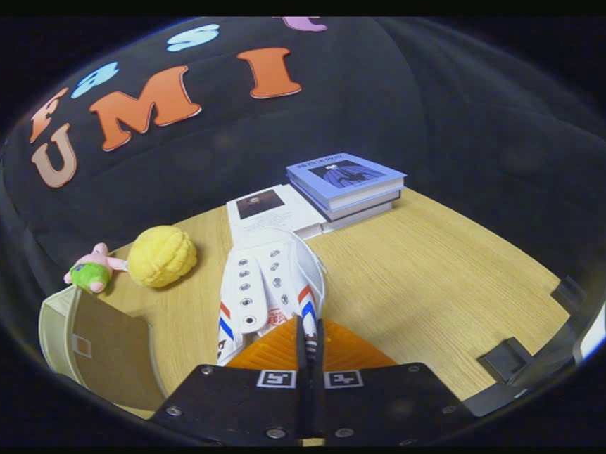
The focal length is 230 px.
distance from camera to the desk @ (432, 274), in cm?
29.1 centimeters
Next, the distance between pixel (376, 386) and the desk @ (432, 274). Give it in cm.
28.7 centimeters
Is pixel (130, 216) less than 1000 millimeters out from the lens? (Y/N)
Y
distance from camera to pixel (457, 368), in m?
0.160 meters
